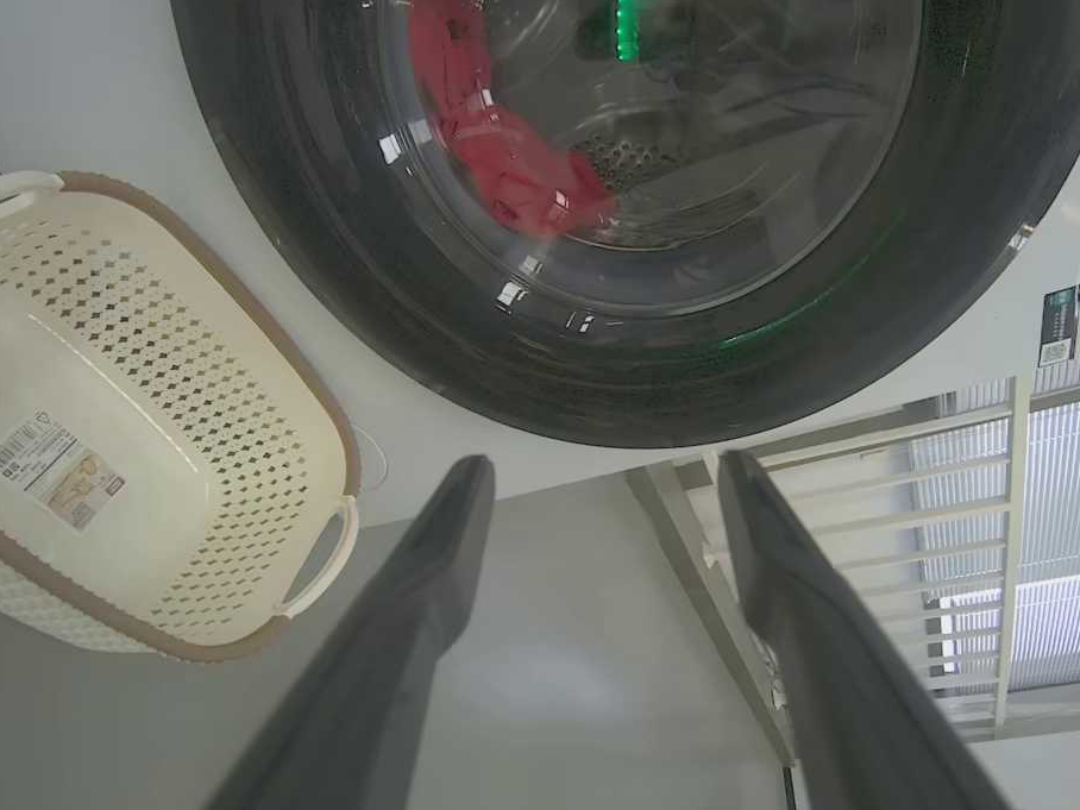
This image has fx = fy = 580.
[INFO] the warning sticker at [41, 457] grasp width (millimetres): 50
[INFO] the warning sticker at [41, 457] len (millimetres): 78
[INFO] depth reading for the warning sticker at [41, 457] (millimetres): 396
